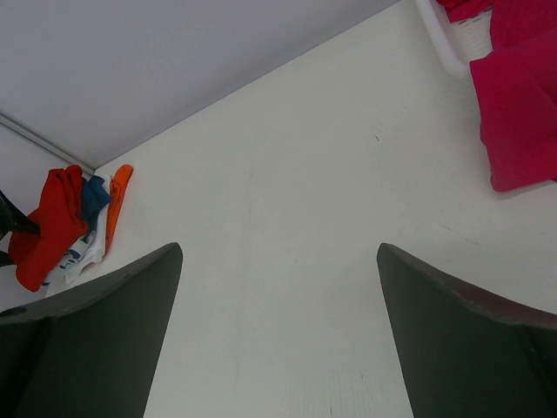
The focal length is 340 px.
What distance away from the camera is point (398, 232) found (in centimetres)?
38.4

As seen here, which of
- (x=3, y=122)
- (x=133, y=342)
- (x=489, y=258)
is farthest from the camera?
(x=3, y=122)

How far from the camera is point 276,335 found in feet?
1.334

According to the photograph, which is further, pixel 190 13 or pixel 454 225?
pixel 190 13

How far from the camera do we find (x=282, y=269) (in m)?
0.449

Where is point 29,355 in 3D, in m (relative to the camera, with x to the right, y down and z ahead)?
(-0.045, 0.026, 0.061)

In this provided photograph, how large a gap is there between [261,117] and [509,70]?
437 mm

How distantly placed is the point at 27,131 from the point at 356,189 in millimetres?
936

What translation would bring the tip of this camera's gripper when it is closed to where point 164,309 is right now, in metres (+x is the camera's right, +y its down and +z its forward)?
(-0.043, 0.019, -0.020)

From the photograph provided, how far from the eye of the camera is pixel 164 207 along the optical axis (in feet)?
2.249

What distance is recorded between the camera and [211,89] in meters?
0.795

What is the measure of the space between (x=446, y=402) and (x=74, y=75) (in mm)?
935

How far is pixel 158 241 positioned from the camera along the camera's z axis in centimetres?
64.0

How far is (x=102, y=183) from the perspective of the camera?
31.50 inches

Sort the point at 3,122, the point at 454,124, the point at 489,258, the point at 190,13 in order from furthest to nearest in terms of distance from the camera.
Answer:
the point at 3,122, the point at 190,13, the point at 454,124, the point at 489,258

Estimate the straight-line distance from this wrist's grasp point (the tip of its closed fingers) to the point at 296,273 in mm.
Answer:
291

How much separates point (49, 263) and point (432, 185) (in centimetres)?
71.3

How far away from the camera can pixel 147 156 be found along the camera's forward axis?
85.3 centimetres

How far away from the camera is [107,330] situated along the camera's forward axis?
88mm

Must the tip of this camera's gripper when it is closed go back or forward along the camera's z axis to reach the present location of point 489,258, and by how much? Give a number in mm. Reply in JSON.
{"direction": "forward", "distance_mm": 171}

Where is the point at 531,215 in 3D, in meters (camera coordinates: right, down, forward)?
(0.239, 0.002, 0.319)

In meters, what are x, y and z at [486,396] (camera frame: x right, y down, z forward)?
(0.045, 0.040, 0.073)

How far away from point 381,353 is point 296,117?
0.407m

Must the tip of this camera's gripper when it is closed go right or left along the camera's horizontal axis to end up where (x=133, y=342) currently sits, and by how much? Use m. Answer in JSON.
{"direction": "left", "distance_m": 0.043}

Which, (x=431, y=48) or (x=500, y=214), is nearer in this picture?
(x=500, y=214)

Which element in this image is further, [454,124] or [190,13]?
[190,13]

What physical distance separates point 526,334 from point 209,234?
0.531 metres
